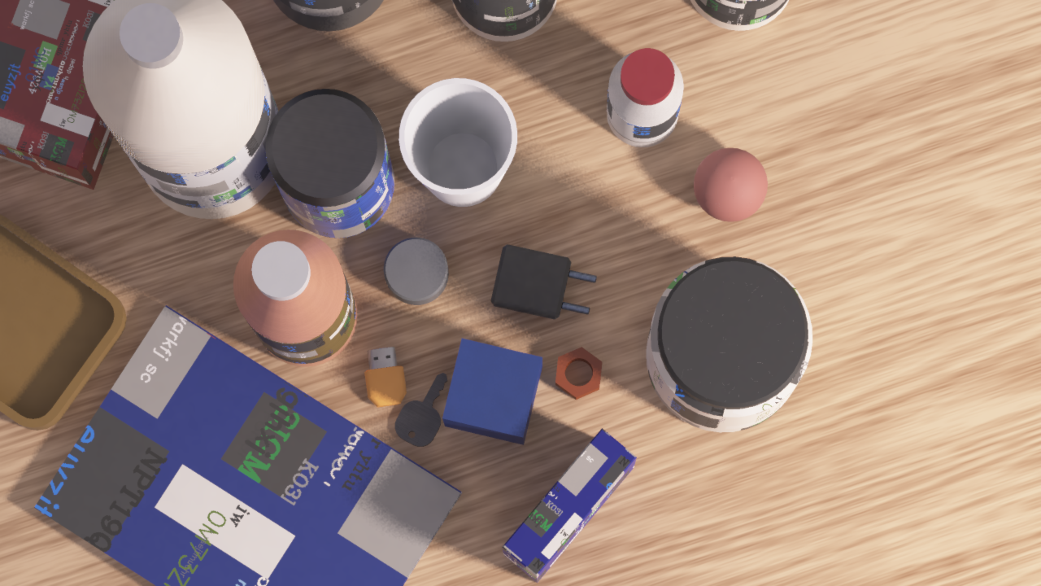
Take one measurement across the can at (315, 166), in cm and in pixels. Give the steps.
Physical size ≈ 6.4 cm
Edges: (273, 178), (386, 148)
Size in pixels = √((386 − 273)² + (178 − 148)²) = 117 px
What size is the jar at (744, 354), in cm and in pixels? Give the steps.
Physical size ≈ 8.8 cm
Edges: (657, 305), (797, 383)
Size in pixels = √((797 − 657)² + (383 − 305)²) = 160 px
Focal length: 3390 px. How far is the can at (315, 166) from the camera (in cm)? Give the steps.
Distance = focal length × physical size ÷ size in pixels = 3390 × 6.4 ÷ 117 = 185.4 cm
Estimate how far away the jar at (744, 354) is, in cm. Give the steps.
Distance = focal length × physical size ÷ size in pixels = 3390 × 8.8 ÷ 160 = 186.5 cm
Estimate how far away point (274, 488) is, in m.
1.949
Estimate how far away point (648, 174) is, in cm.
198.3
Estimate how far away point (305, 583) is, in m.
1.941
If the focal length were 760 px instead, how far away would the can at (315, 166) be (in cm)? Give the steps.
Distance = focal length × physical size ÷ size in pixels = 760 × 6.4 ÷ 117 = 41.6 cm
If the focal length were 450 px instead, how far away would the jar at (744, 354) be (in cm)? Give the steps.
Distance = focal length × physical size ÷ size in pixels = 450 × 8.8 ÷ 160 = 24.8 cm
